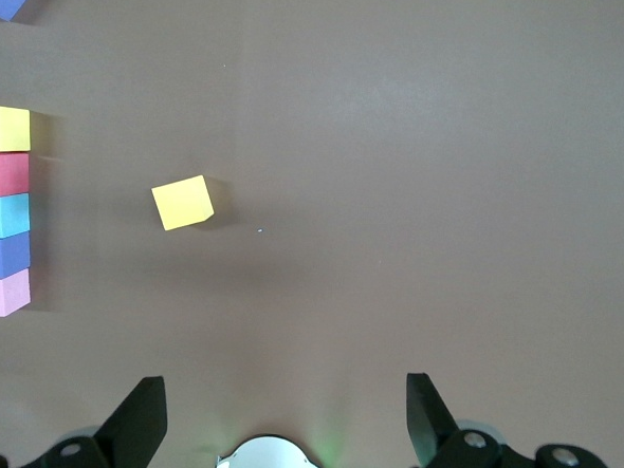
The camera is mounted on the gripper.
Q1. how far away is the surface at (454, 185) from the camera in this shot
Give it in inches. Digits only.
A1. 24.7

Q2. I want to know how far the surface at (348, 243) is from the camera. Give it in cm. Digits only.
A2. 64.9

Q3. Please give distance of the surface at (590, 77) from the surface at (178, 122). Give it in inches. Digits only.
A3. 24.0

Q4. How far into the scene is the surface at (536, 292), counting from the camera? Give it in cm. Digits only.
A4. 66.6

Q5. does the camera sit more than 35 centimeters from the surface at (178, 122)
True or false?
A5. True

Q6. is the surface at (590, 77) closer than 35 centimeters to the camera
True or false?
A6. False

